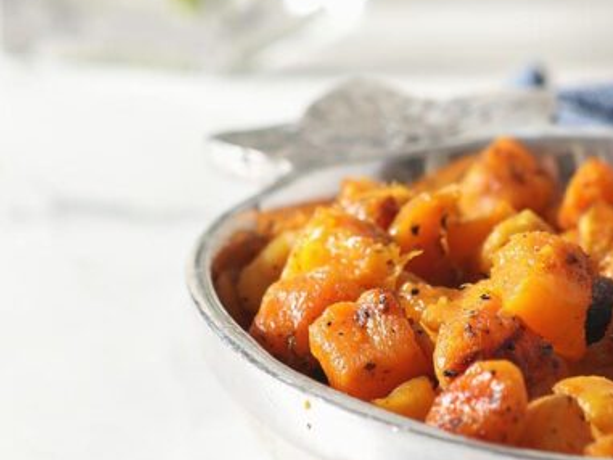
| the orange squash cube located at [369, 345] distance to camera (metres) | 0.540 |
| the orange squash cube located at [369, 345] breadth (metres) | 0.023 |
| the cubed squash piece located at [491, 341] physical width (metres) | 0.024 |
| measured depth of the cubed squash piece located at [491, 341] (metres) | 0.528 |
